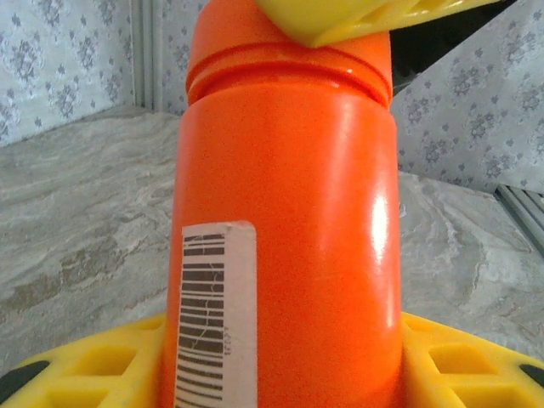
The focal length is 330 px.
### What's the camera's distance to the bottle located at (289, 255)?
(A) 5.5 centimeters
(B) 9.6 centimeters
(A) 5.5 centimeters

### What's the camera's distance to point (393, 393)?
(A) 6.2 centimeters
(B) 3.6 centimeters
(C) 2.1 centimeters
(A) 6.2 centimeters

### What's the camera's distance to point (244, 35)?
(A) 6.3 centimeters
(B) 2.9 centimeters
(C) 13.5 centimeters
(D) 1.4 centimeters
(A) 6.3 centimeters

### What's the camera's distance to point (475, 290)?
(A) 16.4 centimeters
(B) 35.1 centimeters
(B) 35.1 centimeters

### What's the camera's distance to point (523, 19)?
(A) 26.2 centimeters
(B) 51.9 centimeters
(B) 51.9 centimeters

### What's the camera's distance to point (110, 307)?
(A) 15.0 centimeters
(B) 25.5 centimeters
(B) 25.5 centimeters

